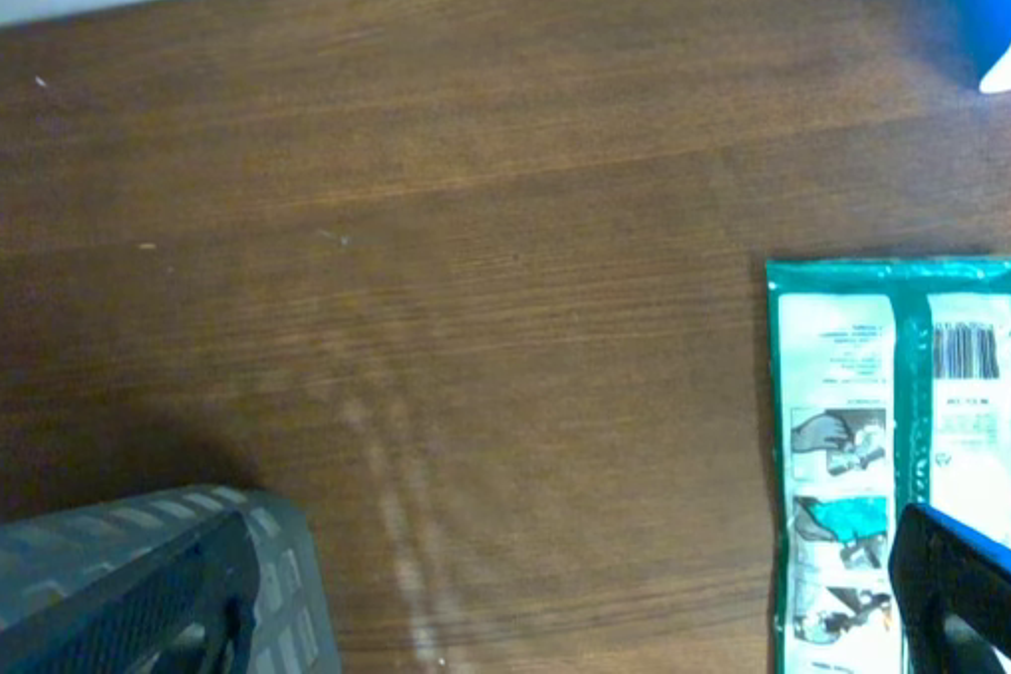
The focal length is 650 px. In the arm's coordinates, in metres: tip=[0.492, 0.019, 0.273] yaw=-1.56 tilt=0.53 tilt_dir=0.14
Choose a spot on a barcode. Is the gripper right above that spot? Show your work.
Barcode: at (962, 338)
Going straight down, the gripper lands at: (613, 407)
Offset right in the image ≈ 0.188 m
Offset up in the image ≈ 0.040 m
Image right, in the arm's axes = (cos(yaw), sin(yaw)) = (cos(-1.56), sin(-1.56)) = (0.011, -1.000)
Image up, in the arm's axes = (-sin(yaw), cos(yaw)) = (1.000, 0.011)
Move = offset right × image right + offset up × image up = 0.188 × (0.011, -1.000) + 0.040 × (1.000, 0.011) = (0.042, -0.188) m
New position = tip + move = (0.492, 0.019) + (0.042, -0.188) = (0.534, -0.169) m
Distance to move = √(0.042² + (-0.188)²) = 0.193 m
Lined up (within 0.02 m)? 0.193 ≥ 0.02, so no
